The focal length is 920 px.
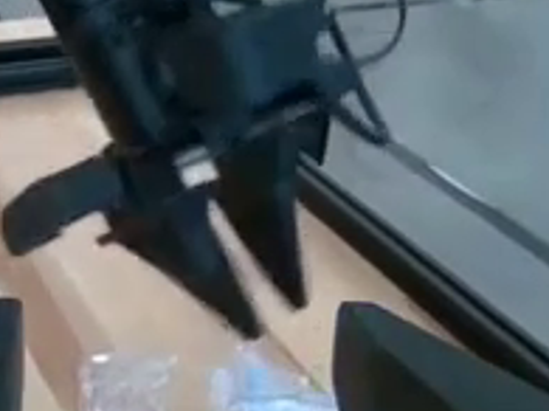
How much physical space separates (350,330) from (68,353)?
393 millimetres

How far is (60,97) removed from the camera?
0.753 meters

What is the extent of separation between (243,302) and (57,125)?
355 millimetres

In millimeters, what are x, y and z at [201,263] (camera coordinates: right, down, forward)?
(-32, 25, 393)

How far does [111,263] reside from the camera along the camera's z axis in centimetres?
55.1

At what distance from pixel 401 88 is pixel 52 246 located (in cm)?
281.5

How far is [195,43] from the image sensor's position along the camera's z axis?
364mm

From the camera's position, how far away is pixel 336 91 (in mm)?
426

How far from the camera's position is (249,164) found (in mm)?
425

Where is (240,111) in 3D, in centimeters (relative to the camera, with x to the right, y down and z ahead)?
(-1.5, -3.8, 37.0)

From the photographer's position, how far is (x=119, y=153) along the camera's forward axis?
0.381 metres

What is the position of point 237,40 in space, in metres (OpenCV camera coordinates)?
(-0.015, -0.063, 0.353)

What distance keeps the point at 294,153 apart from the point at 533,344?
0.611 feet

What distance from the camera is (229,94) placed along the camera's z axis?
36.3 cm

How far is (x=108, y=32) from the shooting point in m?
0.381

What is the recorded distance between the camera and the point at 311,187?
650 millimetres

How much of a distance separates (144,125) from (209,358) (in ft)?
0.525
